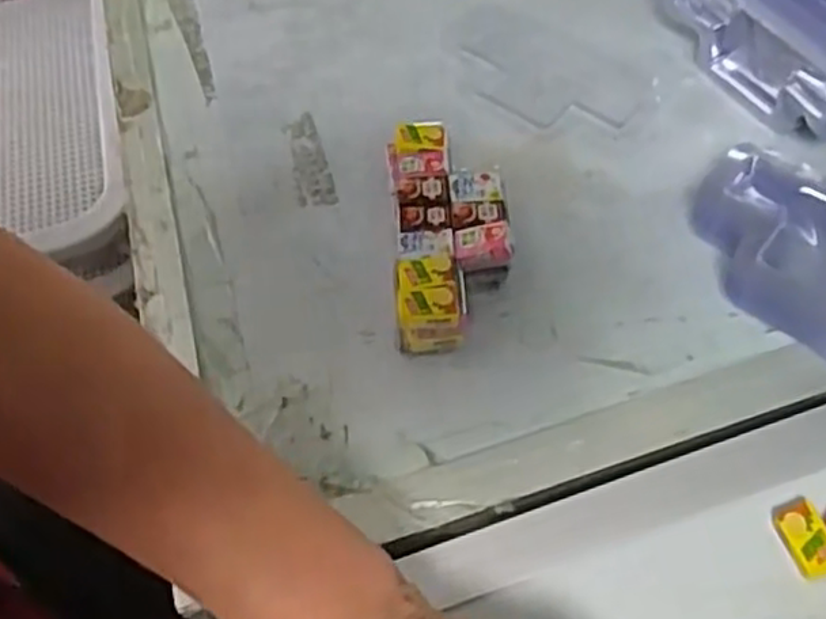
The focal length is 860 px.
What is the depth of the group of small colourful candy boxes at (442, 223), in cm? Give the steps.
Edges: (437, 122), (449, 350)
Actual span ≈ 11.2 cm
Apparent span = √((449 − 437)² + (350 − 122)²) = 228 px
Distance = focal length × actual span / apparent span = 860 × 11.2 / 228 = 42.2 cm
